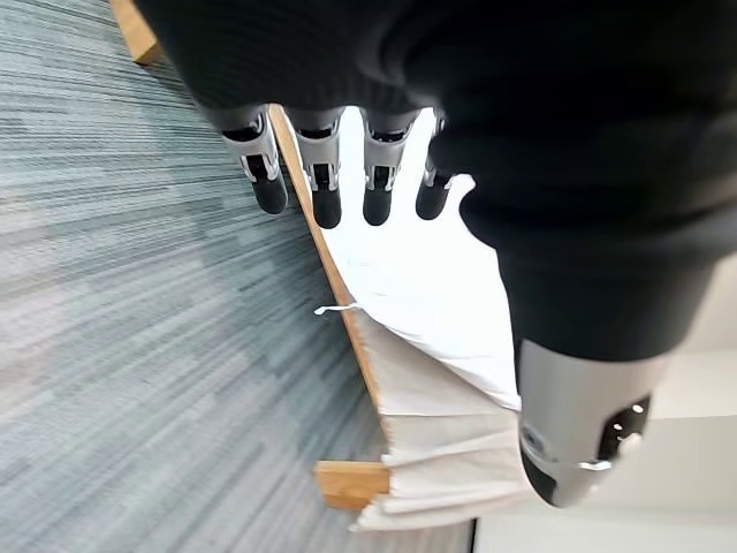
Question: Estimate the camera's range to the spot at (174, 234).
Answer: 75.3 cm

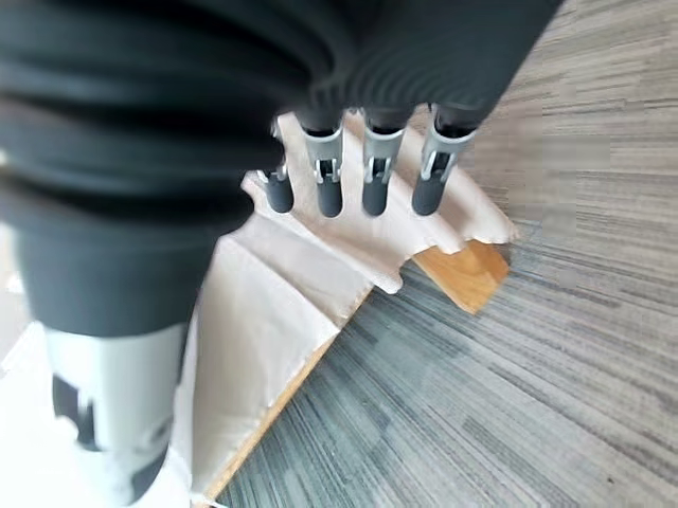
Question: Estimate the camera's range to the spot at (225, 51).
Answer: 4.9 cm

